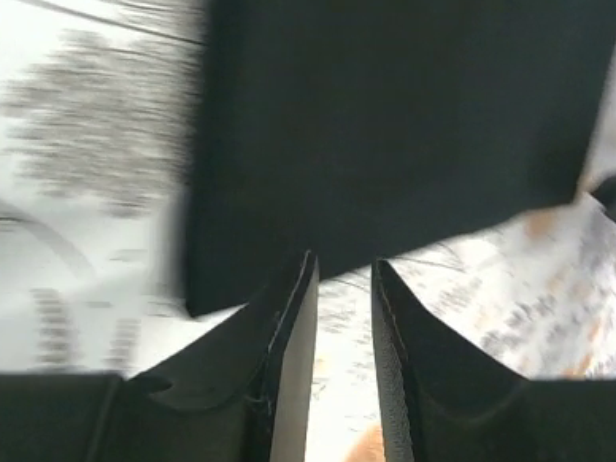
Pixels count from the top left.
Q: Tell me how far into the scene pixel <510, 134> sits, measured from the camera.
A: 0.272 meters
Q: Depth-wise, which is further back, pixel <504, 127> or pixel <65, 126>?
A: pixel <504, 127>
Q: Would you say pixel <516, 419> is behind pixel <223, 208>, depth-wise, from the camera's view?
A: no
Q: How much distance separates the camera from pixel <513, 121>?
A: 0.269 meters
